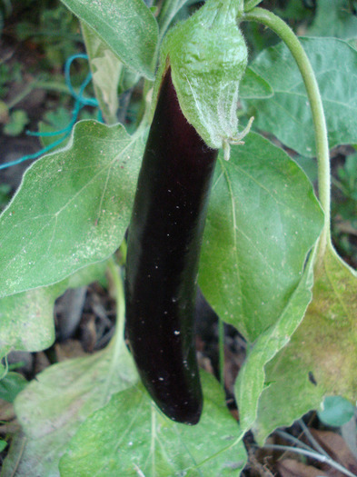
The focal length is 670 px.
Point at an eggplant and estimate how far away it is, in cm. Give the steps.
Position in the image: (169, 258)
Opposite edges: (166, 413), (169, 67)
Size in pixels = √((169 − 166)² + (413 − 67)²) = 346 px
Physical size ≈ 20.5 cm
Depth = focal length × physical size ÷ size in pixels = 670 × 20.5 ÷ 346 = 39.7 cm
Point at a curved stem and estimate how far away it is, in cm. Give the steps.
Position in the image: (316, 114)
Opposite edges: (278, 16), (320, 265)
Size in pixels = √((320 − 278)² + (265 − 16)²) = 253 px
Physical size ≈ 14.4 cm
Depth = focal length × physical size ÷ size in pixels = 670 × 14.4 ÷ 253 = 38.1 cm
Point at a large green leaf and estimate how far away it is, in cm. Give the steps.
Position in the image: (257, 234)
Opposite edges: (244, 336), (268, 142)
Size in pixels = √((268 − 244)² + (336 − 142)²) = 195 px
Physical size ≈ 12.6 cm
Depth = focal length × physical size ÷ size in pixels = 670 × 12.6 ÷ 195 = 43.3 cm
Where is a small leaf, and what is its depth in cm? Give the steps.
Position in the image: (269, 350)
Opposite edges: (240, 422), (311, 264)
Size in pixels = √((311 − 240)² + (422 − 264)²) = 173 px
Physical size ≈ 10.3 cm
Depth = focal length × physical size ÷ size in pixels = 670 × 10.3 ÷ 173 = 39.9 cm
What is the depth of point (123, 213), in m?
0.42
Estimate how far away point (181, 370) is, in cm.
44.1
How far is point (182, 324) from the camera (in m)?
0.43
